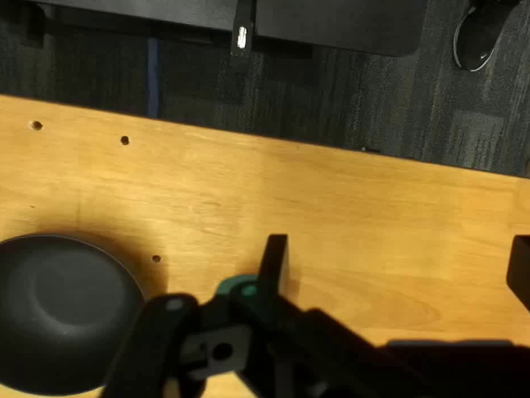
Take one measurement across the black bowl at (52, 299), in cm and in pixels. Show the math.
Real size: about 16.0 cm
Edges: (2, 384), (76, 239)
Apparent size = sqrt((76 - 2)^2 + (384 - 239)^2) = 163 px
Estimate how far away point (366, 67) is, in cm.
113.1
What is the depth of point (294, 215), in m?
0.472
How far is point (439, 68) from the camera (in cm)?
116.1
